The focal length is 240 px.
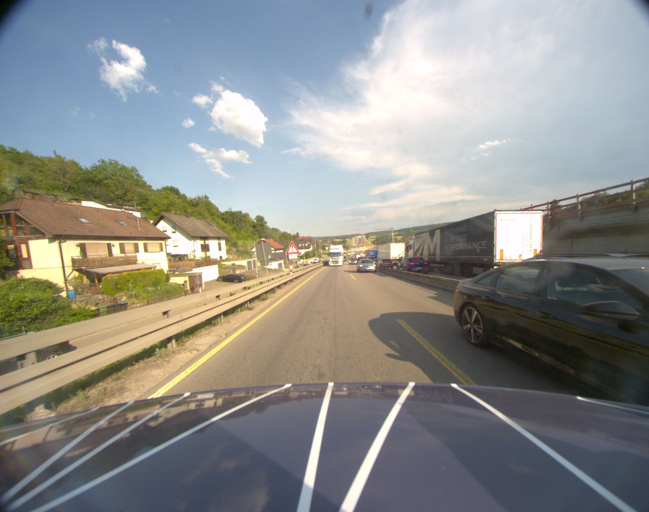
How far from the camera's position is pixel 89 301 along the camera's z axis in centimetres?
2183

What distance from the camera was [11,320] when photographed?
1434 cm

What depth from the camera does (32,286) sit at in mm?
17597

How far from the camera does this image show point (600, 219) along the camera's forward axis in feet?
45.7

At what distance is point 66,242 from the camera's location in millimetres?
22713

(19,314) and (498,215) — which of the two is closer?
(498,215)

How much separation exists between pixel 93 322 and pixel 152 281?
8.72 metres

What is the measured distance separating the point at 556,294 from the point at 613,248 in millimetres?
17344

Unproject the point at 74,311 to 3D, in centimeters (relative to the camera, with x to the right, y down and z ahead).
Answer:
(-1772, 399, 1740)

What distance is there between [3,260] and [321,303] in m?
26.9

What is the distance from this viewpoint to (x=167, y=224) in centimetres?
4925

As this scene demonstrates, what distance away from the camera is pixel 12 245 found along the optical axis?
2182 centimetres

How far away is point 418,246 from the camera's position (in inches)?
987

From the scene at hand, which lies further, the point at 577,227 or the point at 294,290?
the point at 577,227

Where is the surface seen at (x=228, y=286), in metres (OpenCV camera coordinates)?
(-14.58, 4.78, 36.73)

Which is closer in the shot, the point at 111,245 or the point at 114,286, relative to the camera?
the point at 114,286

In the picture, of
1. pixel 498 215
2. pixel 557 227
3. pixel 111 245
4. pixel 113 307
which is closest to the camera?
pixel 498 215

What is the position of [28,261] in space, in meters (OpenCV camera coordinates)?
(-26.73, 0.53, 22.47)

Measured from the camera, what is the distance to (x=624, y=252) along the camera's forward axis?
1353cm

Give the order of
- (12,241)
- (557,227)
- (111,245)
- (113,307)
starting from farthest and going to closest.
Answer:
(111,245)
(12,241)
(113,307)
(557,227)

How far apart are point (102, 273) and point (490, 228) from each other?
31190 mm

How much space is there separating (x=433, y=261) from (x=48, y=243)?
34.7 meters

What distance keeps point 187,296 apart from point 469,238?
28174 mm
